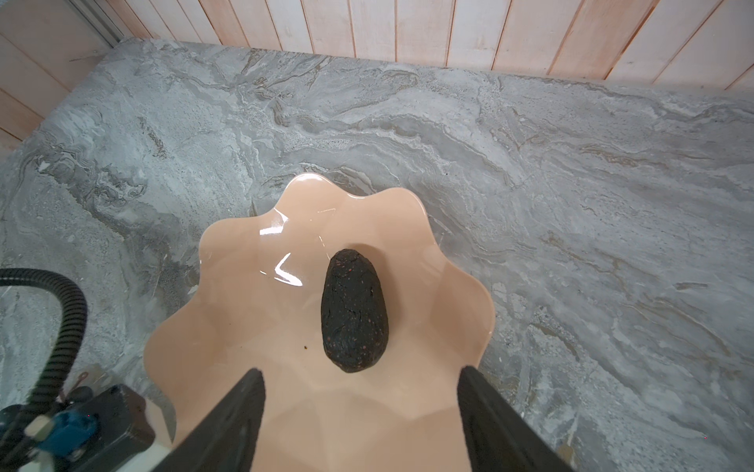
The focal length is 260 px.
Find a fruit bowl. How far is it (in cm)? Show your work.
Position in the image: (378, 418)
Edges: (185, 305), (481, 355)
Apparent span = sqrt((481 - 185)^2 + (355 - 305)^2) = 300 px
True span ≈ 23.6 cm
Distance from the camera = focal length * true span / apparent span = 260 * 23.6 / 300 = 20.5 cm
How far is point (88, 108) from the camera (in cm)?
47.2
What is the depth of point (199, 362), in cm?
21.8
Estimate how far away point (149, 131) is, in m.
0.416
